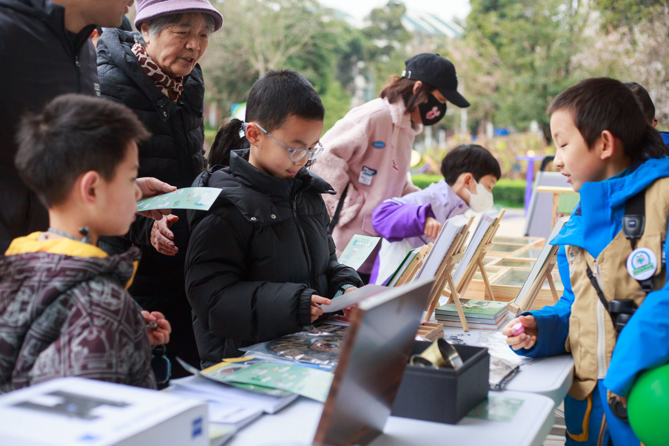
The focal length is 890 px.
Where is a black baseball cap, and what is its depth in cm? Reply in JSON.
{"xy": [435, 76], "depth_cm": 315.9}
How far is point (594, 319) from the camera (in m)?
1.856
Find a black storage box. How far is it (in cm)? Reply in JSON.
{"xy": [443, 387], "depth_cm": 157.5}
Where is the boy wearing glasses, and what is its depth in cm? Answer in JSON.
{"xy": [263, 225], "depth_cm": 200.5}
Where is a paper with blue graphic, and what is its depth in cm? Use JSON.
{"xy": [181, 199], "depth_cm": 177.3}
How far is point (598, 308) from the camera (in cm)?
184.9
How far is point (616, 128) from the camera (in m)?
1.913
